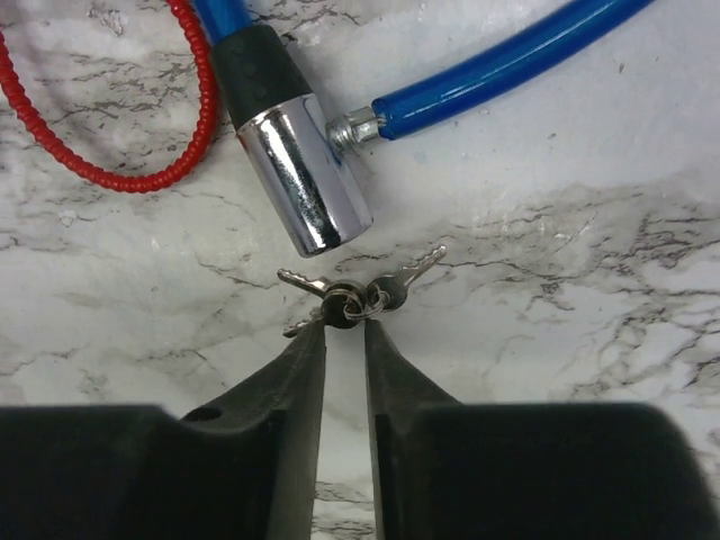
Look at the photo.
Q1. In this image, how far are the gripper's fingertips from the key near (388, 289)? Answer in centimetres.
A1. 2.0 centimetres

